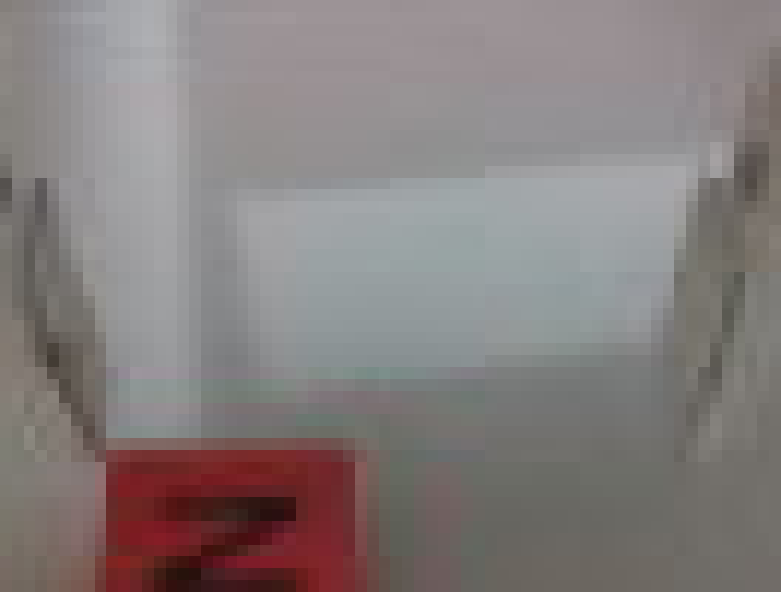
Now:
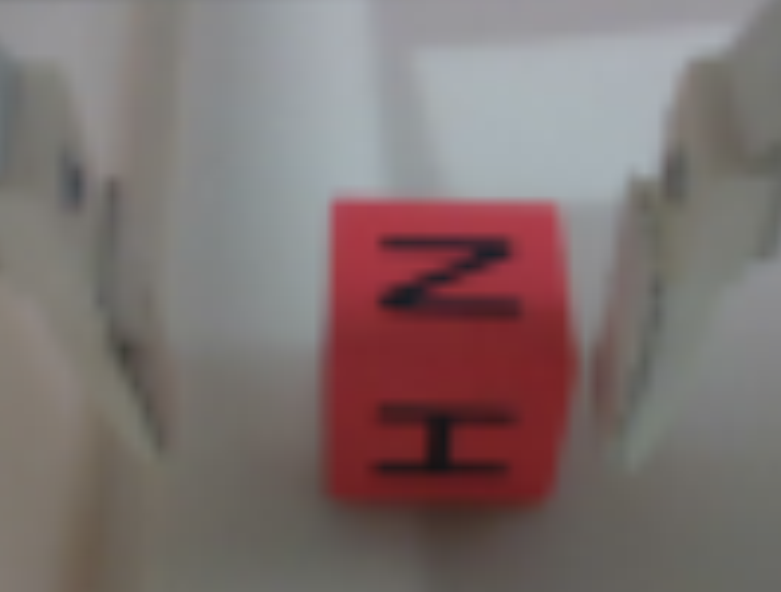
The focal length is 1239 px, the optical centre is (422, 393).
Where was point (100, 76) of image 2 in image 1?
out of view
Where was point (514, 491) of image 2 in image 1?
out of view
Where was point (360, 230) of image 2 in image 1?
[140, 492]
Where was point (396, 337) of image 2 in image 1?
out of view
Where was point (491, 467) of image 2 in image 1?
out of view
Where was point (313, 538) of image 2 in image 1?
out of view
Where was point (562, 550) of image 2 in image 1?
out of view
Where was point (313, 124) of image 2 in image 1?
[118, 287]
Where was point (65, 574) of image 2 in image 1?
out of view
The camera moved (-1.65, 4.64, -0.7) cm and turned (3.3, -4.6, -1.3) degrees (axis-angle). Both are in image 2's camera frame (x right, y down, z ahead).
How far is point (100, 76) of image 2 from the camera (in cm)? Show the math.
In image 1: out of view, so can't triangulate
Depth ≈ 25.4 cm
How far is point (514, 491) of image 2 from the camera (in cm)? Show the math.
In image 1: out of view, so can't triangulate
Depth ≈ 18.7 cm
